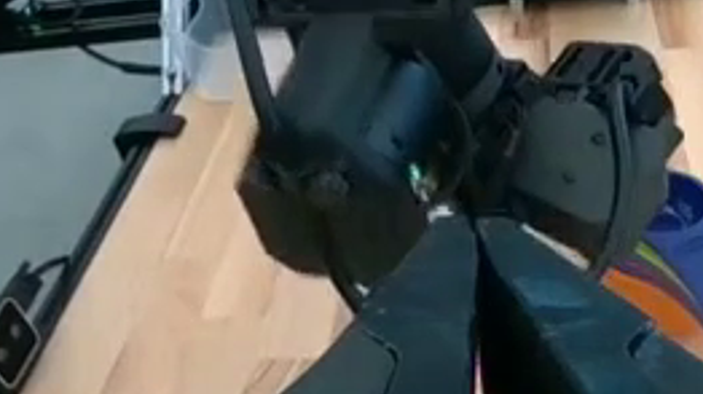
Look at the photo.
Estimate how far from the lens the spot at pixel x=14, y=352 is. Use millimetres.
~563mm.
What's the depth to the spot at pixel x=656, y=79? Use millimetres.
~387mm.
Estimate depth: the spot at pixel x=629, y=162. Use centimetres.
~32.1cm.
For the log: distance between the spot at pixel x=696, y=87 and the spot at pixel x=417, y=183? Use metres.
~0.462m.
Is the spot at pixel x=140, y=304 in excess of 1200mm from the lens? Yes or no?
No.
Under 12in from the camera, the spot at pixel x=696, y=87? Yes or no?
No.
